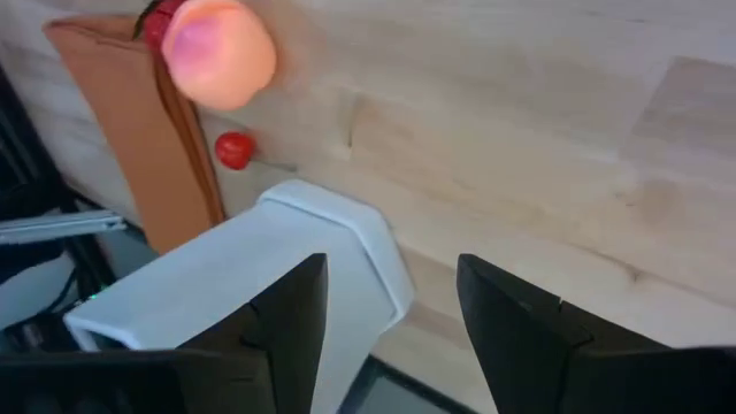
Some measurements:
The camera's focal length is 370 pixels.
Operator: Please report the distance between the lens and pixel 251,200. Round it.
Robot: It's about 0.29 metres away.
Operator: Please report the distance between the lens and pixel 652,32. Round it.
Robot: It's about 0.12 metres away.
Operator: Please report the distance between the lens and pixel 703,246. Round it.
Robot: It's about 0.15 metres away.
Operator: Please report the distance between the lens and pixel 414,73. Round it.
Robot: It's about 0.17 metres away.
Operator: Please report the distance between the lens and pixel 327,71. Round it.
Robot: It's about 0.19 metres away.
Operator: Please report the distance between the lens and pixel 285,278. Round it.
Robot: It's about 0.09 metres away.
